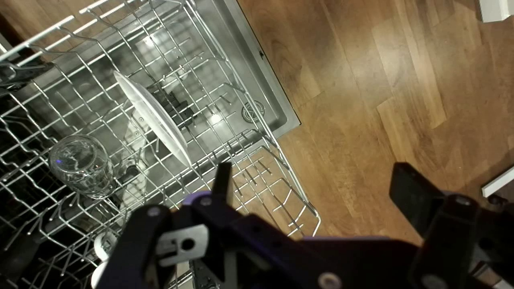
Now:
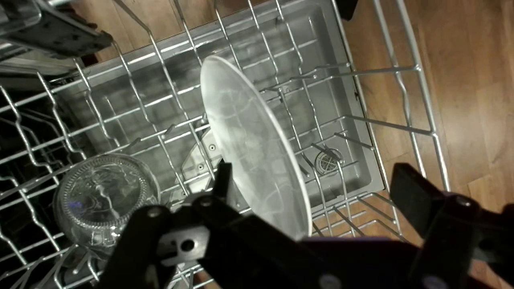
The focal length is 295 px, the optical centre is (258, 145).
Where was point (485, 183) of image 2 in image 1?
[390, 104]
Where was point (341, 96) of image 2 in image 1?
[250, 57]
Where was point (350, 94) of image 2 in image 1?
[256, 54]
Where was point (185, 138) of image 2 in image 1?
[120, 117]
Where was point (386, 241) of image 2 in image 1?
on the gripper
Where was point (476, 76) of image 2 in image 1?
[369, 17]
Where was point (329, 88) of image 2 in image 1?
[239, 52]
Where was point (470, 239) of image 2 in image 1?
on the gripper
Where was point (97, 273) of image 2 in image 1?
[85, 209]
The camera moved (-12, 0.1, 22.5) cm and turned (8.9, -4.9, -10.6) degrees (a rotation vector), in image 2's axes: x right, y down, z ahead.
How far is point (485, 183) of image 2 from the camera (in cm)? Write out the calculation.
In image 1: (390, 104)
Lens distortion: small
Without the rotation = (390, 104) rotated by (-8.9, 4.9, 10.6) degrees = (422, 177)
Shift in x = 422 - 485 = -63 px
Pixels from centre = 422 - 258 = 164 px
Depth = (focal length · move right - pixels from centre · move ahead) / shift = (295 · (-12) - 164 · 22.5) / (-63) = (-3540 - 3690) / (-63) = -7230 / (-63) = 114.8 cm
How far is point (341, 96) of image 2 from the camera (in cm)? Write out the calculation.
In image 1: (250, 57)
Lens distortion: small
Without the rotation = (250, 57) rotated by (-8.9, 4.9, 10.6) degrees = (287, 107)
Shift in x = 287 - 341 = -54 px
Pixels from centre = 287 - 258 = 29 px
Depth = (focal length · move right - pixels from centre · move ahead) / shift = (295 · (-12) - 29 · 22.5) / (-54) = (-3540 - 652.5) / (-54) = -4192.5 / (-54) = 77.6 cm
